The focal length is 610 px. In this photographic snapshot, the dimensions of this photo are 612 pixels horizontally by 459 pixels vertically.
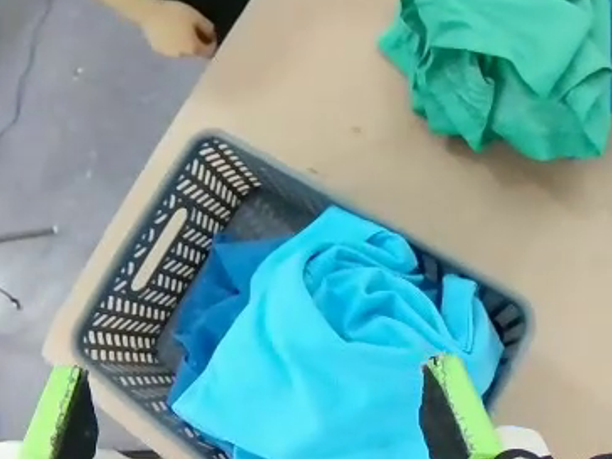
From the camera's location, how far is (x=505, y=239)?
1.739 ft

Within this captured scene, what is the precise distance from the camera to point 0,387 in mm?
1646

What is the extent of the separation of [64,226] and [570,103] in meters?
1.55

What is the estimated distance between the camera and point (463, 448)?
0.362ft

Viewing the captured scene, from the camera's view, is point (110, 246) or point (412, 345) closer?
point (412, 345)

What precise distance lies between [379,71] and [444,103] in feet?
0.35

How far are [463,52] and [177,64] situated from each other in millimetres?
1373

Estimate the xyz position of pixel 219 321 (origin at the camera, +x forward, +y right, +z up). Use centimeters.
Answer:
(51.5, -7.4, -7.9)

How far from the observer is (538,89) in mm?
435

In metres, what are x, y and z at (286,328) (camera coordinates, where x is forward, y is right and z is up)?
(0.343, -0.011, -0.056)

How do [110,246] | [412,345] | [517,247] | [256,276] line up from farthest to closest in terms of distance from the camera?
[110,246] > [517,247] > [256,276] > [412,345]

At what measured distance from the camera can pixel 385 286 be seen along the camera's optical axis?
0.38 metres

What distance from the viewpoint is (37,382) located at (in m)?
1.62

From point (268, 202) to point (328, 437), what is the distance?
0.949 feet

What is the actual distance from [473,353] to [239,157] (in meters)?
0.25

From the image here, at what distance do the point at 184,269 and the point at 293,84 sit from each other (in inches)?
8.58

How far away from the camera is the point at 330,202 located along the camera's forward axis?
453mm

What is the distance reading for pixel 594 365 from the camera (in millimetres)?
485

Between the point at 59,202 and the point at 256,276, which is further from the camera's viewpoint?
the point at 59,202

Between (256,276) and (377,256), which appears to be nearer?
(377,256)

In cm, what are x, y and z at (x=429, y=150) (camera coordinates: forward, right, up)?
(56.5, 11.7, 7.4)

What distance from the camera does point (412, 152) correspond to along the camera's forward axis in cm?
56.9

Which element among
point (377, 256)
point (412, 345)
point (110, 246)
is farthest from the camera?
point (110, 246)
